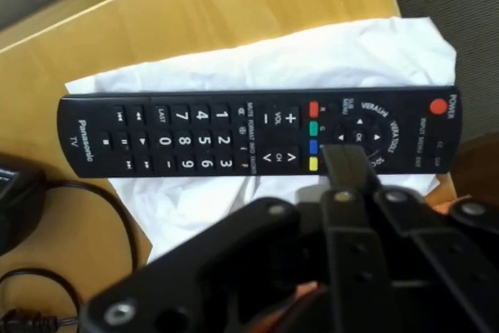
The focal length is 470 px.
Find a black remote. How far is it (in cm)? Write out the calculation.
Position in the image: (230, 133)
Edge pixels: (58, 134), (460, 129)
Apparent size = √((460 − 58)² + (134 − 129)²) = 402 px
Real size ≈ 21.3 cm
Depth = focal length × real size ÷ apparent size = 470 × 21.3 ÷ 402 = 24.9 cm
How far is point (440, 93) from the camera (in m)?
0.230
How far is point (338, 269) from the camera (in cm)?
9.1
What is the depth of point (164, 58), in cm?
25.7
